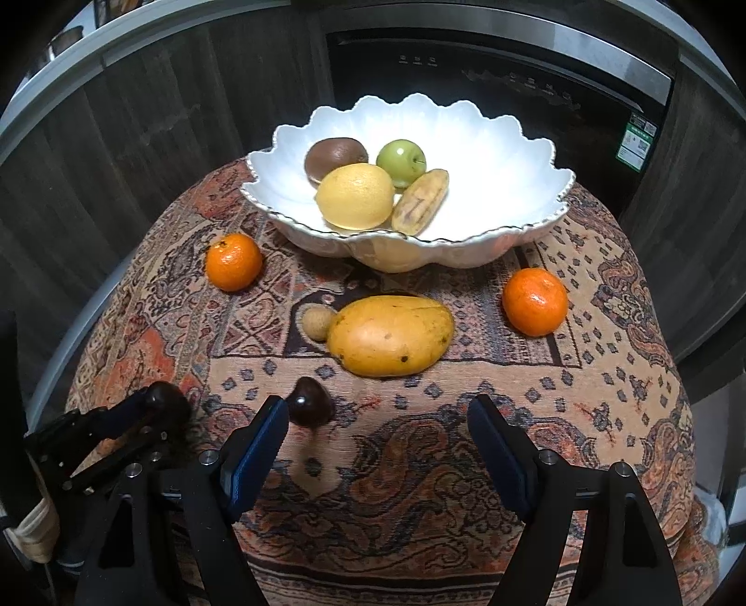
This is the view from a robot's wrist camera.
If the two objects were slid sideways until they lined up along the camera's line of sight, which would be blocked from view, the kiwi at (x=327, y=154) or the yellow mango? Answer in JSON.
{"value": "the kiwi"}
If this photo were converted to a disparity image with closer points shown lighter, which would be lighter, the kiwi or the yellow mango? Answer in JSON.
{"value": "the yellow mango"}
When handing tools across in bottom-to-top image order, which of the lemon or the yellow mango passes over last? Answer in JSON.
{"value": "the lemon"}
Does a band rising from the image's bottom edge touch the yellow mango before it touches the kiwi? Answer in JSON.
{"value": "yes"}
Nudging the scalloped bowl at (x=503, y=201) so it sits nearer the image's vertical centre line means moving it which way, right or left? Answer in JSON.
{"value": "left"}
